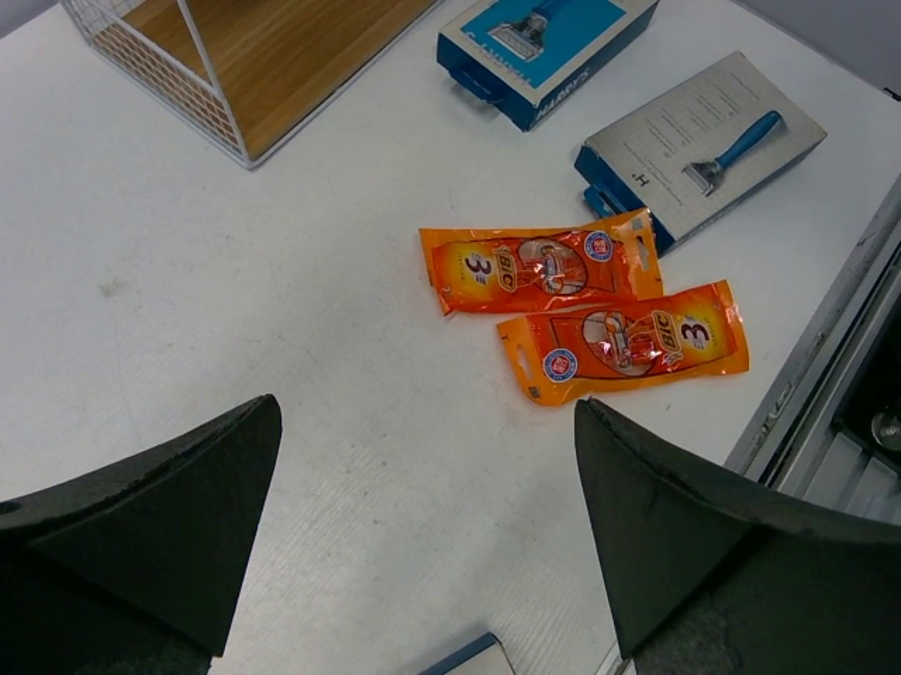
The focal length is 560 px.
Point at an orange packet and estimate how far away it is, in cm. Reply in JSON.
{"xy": [617, 345], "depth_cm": 41.2}
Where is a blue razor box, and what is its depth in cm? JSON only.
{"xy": [517, 52], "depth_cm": 48.0}
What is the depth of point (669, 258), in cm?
46.0
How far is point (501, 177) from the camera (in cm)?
47.4
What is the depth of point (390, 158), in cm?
47.2
